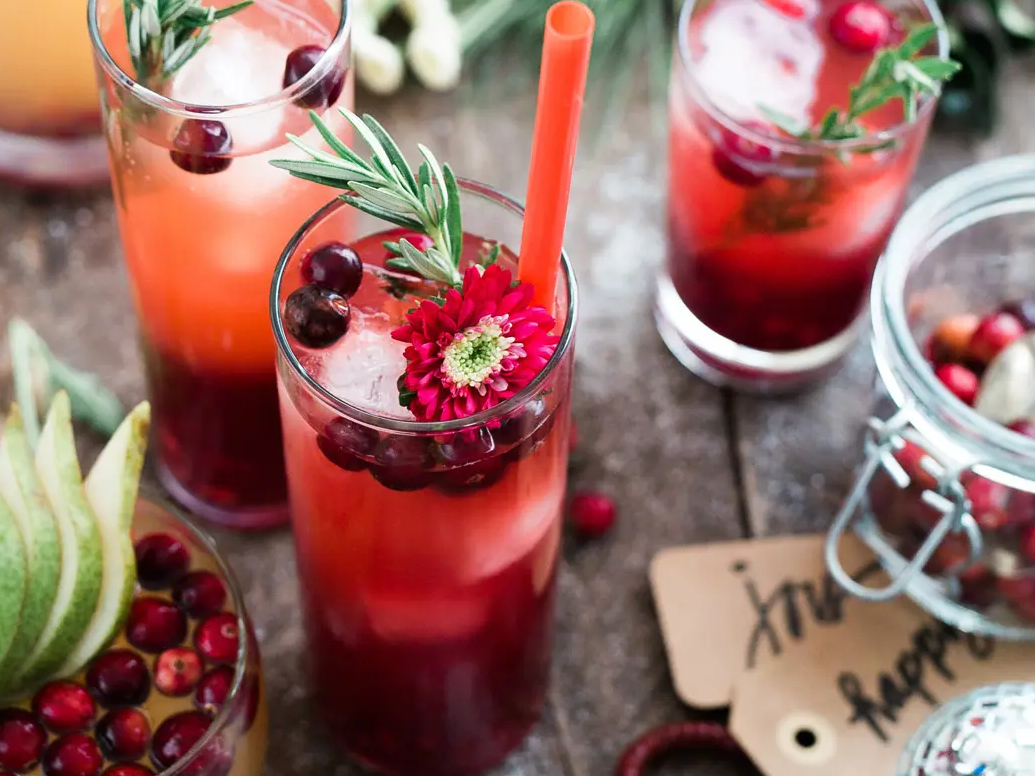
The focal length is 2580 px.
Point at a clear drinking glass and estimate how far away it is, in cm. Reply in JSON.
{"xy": [220, 201], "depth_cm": 63.0}
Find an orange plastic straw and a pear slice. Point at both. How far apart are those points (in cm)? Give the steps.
Orange plastic straw: pixel (555, 144), depth: about 54.8 cm
Pear slice: pixel (69, 540), depth: about 61.7 cm
Offset in the image plane: about 14.2 cm
Depth offset = 61.7 - 54.8 = 6.9 cm
Total distance = sqrt(offset in the image plane^2 + depth offset^2) = sqrt(14.2^2 + 6.9^2) = 15.8 cm
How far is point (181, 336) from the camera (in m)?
0.67
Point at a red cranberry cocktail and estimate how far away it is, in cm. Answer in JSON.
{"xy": [424, 486], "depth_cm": 57.8}
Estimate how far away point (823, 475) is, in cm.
72.8
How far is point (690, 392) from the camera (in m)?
0.74
